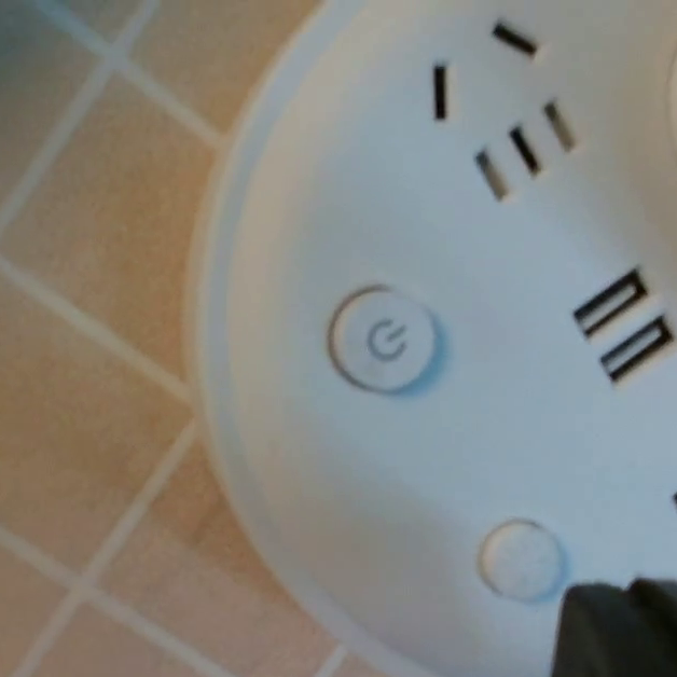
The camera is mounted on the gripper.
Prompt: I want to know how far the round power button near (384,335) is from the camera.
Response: about 14.8 cm

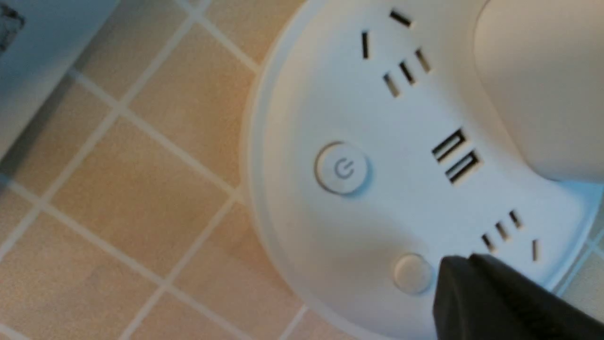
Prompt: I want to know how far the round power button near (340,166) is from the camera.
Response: about 12.5 cm

